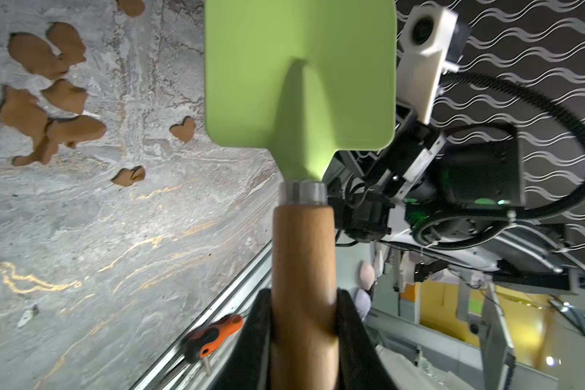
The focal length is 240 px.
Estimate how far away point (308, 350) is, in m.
0.068
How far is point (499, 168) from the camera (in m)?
0.212
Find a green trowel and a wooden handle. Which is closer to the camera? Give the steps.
Green trowel: pixel (300, 21), depth ~ 9.6 cm
Wooden handle: pixel (303, 298), depth ~ 7.5 cm
Depths: 7.5 < 9.6
Closer to the camera: wooden handle
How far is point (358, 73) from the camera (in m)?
0.097
